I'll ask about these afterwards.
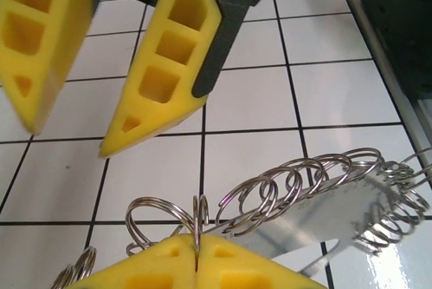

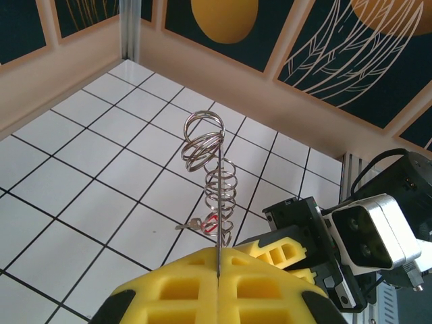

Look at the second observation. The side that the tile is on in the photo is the left.
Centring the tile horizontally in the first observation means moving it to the left.
